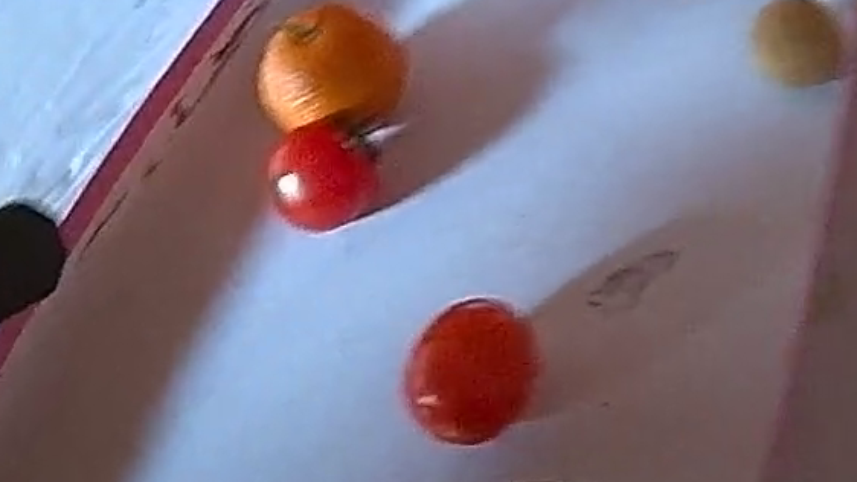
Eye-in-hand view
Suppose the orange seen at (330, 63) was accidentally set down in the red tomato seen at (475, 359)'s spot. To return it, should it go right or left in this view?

Left

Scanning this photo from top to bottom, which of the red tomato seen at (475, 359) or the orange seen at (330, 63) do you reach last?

The red tomato

